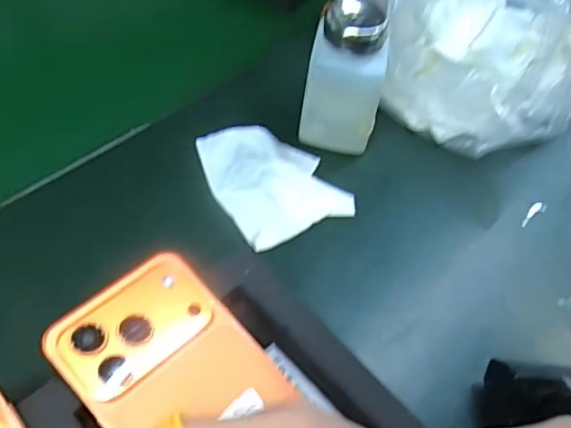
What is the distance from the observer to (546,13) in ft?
1.197

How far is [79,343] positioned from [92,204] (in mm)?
144

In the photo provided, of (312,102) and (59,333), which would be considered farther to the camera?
(312,102)

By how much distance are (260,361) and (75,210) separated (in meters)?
0.183

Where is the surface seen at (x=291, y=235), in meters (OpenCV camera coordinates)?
(0.006, 0.015, 0.367)

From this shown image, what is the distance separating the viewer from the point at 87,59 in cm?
80.2

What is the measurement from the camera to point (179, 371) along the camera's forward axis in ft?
0.930

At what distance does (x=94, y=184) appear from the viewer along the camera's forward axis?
0.403 meters

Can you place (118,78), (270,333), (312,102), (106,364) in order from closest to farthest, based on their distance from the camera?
(106,364) → (270,333) → (312,102) → (118,78)

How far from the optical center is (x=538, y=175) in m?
0.395

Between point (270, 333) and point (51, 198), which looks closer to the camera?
point (270, 333)

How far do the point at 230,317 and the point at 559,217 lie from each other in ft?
0.835

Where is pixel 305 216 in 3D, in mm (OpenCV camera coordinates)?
(15, 2, 376)

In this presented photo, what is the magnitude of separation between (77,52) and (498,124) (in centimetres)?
61.5

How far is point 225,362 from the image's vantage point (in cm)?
28.7

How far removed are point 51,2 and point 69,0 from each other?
0.069 feet

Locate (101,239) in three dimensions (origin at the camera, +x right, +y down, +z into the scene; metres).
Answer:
(-0.122, 0.017, 0.392)

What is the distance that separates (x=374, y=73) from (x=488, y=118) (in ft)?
0.333

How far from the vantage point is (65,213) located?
1.283 feet

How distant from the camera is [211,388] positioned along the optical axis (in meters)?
0.283

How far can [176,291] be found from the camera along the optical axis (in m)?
0.295

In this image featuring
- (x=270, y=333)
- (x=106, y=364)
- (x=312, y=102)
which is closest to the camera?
(x=106, y=364)

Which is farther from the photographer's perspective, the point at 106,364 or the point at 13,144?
the point at 13,144
